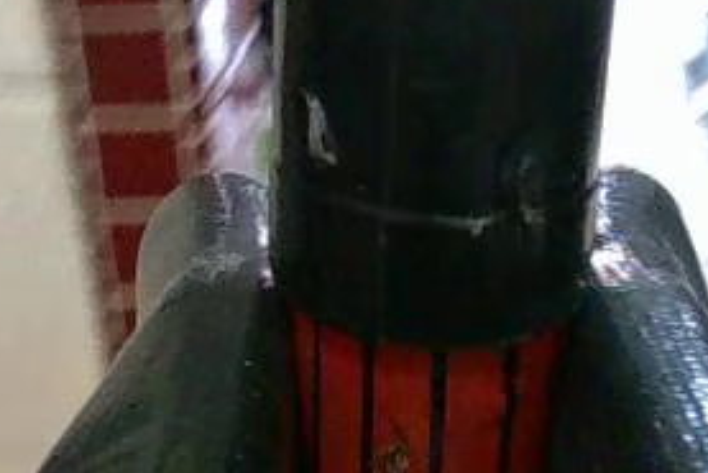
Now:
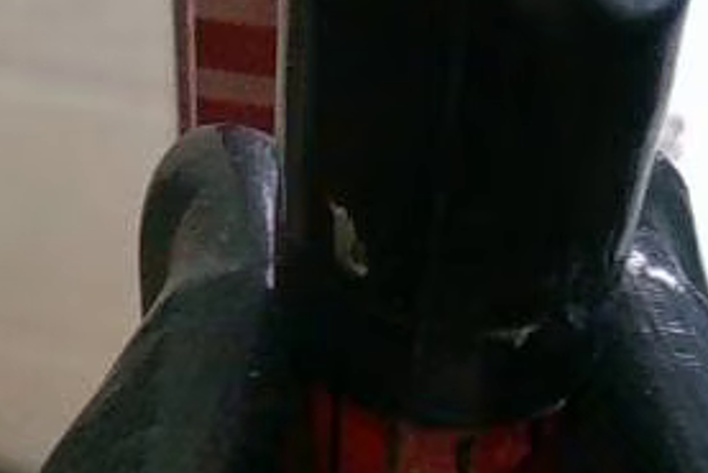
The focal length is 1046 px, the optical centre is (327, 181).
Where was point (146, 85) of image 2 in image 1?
hidden
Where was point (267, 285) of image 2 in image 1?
on the gripper
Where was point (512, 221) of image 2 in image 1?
on the gripper
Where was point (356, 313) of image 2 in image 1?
on the gripper
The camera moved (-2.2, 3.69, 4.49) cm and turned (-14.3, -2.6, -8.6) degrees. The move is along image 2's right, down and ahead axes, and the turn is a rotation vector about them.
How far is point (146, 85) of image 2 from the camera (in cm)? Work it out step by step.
Same point in image 1: hidden, so can't triangulate
Depth by eye ≈ 59.8 cm
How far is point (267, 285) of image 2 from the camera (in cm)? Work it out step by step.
Same point in image 1: it moves with the camera, so can't triangulate
Depth by eye ≈ 7.5 cm
